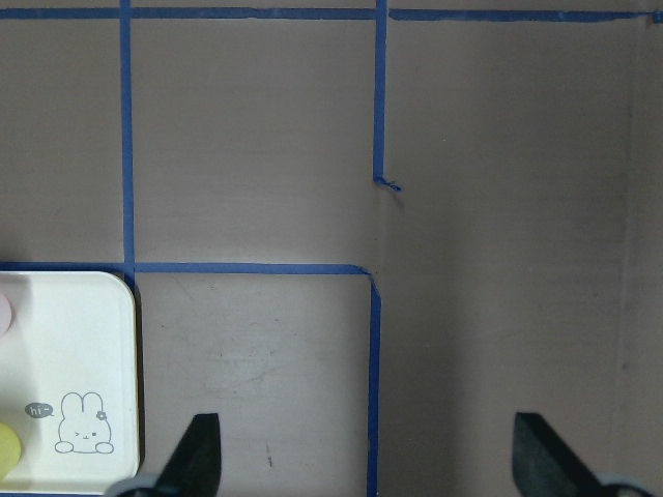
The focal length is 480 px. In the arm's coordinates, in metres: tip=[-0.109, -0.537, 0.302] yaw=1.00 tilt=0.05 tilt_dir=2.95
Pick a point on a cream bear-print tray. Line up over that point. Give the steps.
Cream bear-print tray: pixel (67, 347)
Spot straight below the gripper: (352, 289)
Error right in the image ≈ -0.281 m
Error up in the image ≈ -0.056 m
Image right, in the arm's axes = (cos(yaw), sin(yaw)) = (cos(1.00), sin(1.00)) = (0.540, 0.841)
Image up, in the arm's axes = (-sin(yaw), cos(yaw)) = (-0.841, 0.540)
Move = error right * image right + error up * image up = -0.281 * (0.540, 0.841) + (-0.056) * (-0.841, 0.540) = (-0.105, -0.267) m
New position = tip + move = (-0.109, -0.537) + (-0.105, -0.267) = (-0.214, -0.804) m
Distance to move = sqrt((-0.105)^2 + (-0.267)^2) = 0.287 m
Lined up to begin with (within 0.02 m)? 0.287 >= 0.02, so no
